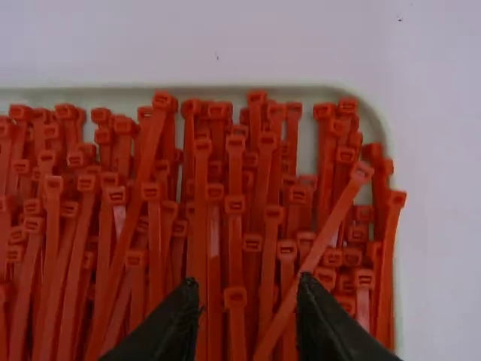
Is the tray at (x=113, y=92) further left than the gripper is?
Yes.
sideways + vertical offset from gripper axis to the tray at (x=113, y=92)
7.3 cm to the left, 4.7 cm up.
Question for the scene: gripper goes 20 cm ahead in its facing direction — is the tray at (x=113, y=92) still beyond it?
No.
